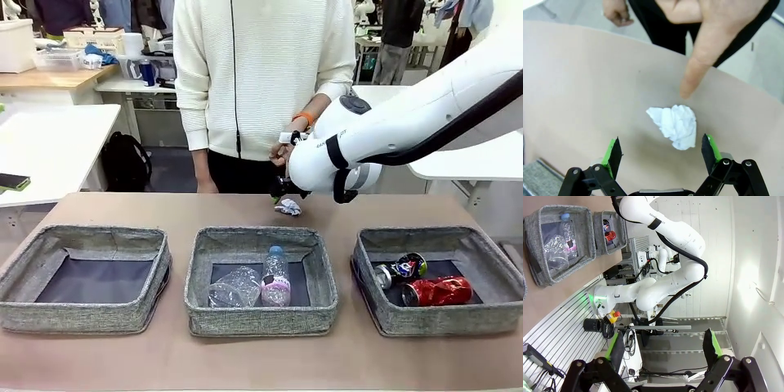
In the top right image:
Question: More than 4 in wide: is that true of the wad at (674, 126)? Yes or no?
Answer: No.

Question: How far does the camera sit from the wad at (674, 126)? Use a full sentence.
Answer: Seen from the camera, the wad at (674, 126) lies at a depth of 17 cm.

